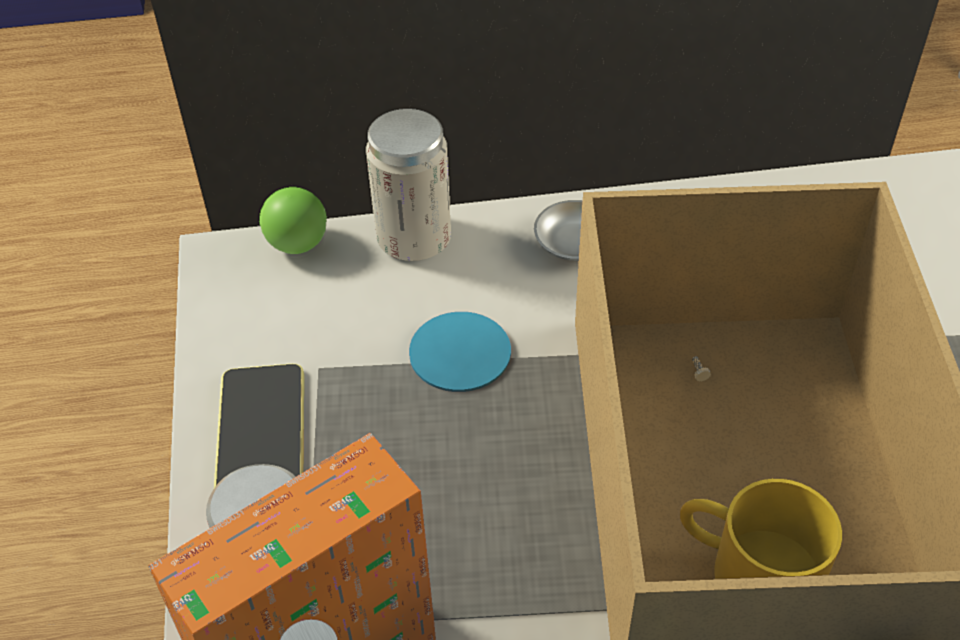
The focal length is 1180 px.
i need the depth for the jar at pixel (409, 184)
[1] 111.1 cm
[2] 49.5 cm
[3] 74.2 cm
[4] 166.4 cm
1
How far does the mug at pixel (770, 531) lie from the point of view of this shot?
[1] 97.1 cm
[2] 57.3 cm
1
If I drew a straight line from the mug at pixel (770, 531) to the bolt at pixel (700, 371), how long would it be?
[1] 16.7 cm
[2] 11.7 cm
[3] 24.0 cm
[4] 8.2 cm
1
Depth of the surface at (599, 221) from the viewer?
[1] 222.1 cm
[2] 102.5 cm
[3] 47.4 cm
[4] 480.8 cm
2
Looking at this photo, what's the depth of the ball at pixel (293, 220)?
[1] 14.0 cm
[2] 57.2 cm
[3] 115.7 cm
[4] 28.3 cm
3
